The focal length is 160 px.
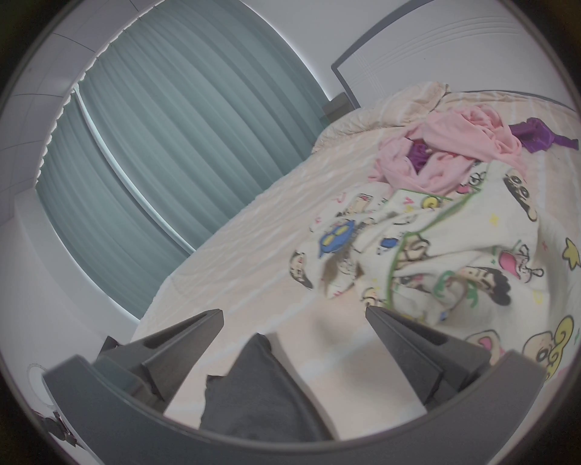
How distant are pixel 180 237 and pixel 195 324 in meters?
1.51

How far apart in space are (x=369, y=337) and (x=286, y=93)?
5.127 ft

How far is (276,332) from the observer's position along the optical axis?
0.17 m

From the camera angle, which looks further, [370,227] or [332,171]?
[332,171]

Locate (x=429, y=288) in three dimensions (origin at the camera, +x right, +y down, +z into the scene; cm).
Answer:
(9.0, 3.6, 7.7)

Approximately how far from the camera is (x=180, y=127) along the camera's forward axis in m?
0.92

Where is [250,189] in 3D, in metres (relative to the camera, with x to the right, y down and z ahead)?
(-0.329, -0.358, 1.260)

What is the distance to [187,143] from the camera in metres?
0.99

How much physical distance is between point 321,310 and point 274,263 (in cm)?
14.6

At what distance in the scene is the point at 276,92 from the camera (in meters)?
1.02

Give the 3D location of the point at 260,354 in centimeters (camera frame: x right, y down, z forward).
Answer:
(-3.0, 12.5, 13.6)

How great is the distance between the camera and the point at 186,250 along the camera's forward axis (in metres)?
1.30

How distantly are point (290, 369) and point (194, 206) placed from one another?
138.5 centimetres

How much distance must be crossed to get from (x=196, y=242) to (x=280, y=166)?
1012 millimetres

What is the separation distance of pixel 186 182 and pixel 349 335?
4.662ft

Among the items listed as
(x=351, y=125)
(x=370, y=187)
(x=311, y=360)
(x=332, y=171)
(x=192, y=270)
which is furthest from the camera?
(x=192, y=270)

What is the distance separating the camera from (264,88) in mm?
972

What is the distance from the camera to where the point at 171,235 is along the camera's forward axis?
120.7cm

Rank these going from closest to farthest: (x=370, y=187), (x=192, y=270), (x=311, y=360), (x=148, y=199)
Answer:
(x=311, y=360)
(x=370, y=187)
(x=192, y=270)
(x=148, y=199)

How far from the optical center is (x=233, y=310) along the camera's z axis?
255 mm

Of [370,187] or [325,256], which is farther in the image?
[370,187]

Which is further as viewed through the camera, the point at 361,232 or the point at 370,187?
the point at 370,187

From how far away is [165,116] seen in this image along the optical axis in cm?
84.8
